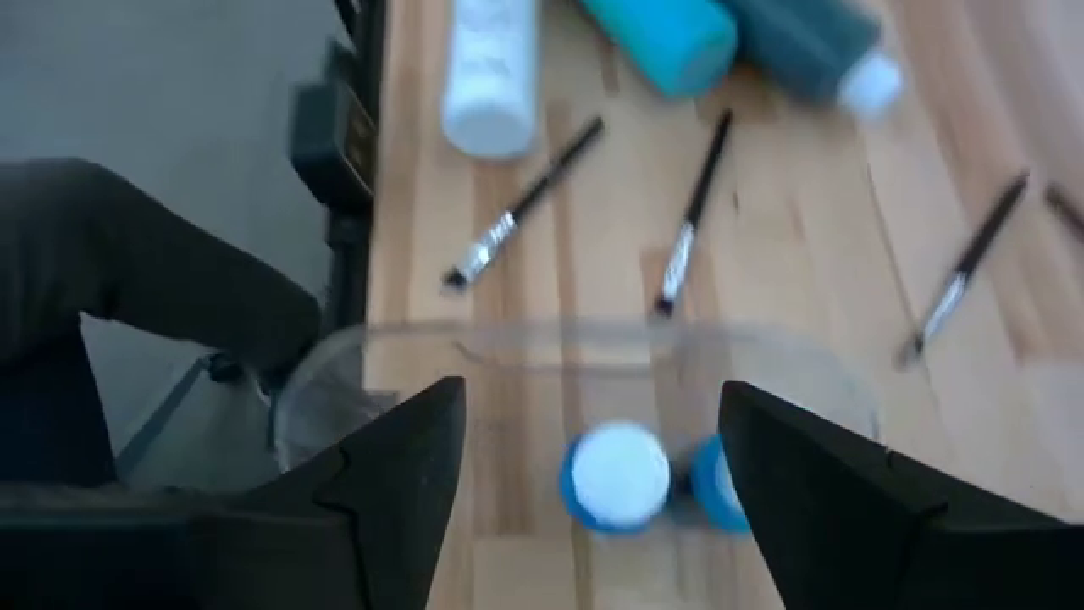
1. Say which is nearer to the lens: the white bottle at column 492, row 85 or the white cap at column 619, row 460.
the white cap
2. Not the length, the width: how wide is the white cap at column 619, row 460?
about 2.7 centimeters
